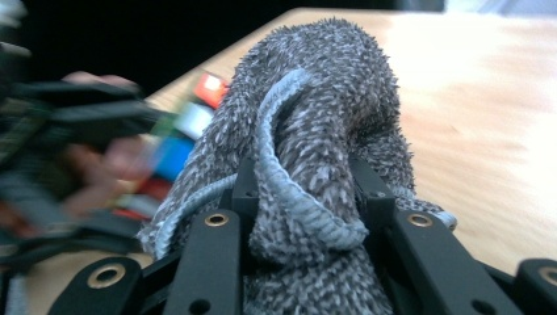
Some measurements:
Between pixel (260, 183) and pixel (481, 194), the nearer to the camera turns out to be pixel (260, 183).
The bunched grey towel near (315, 138) has a depth from the camera of 2.9 in.
The photo places pixel (294, 63) at a depth of 3.8 in.
The straight-line distance between pixel (258, 53) and the bunched grey towel near (315, 138) is 2.2 in.
